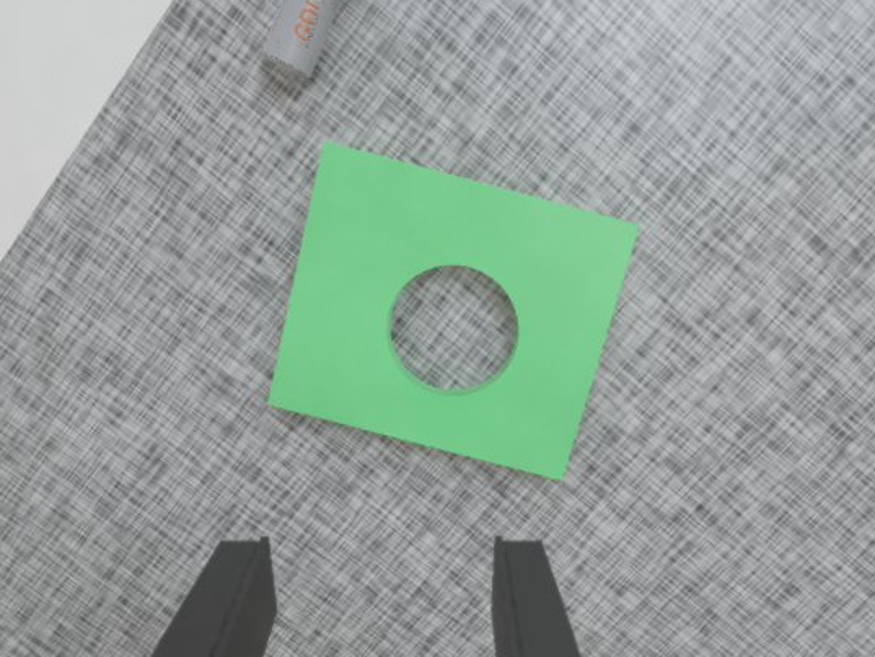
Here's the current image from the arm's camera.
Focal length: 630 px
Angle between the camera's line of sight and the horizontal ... 82 deg
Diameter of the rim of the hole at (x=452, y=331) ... 52 mm
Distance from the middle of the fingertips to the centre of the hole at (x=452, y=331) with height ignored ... 29 mm
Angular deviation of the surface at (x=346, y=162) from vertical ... 90 deg
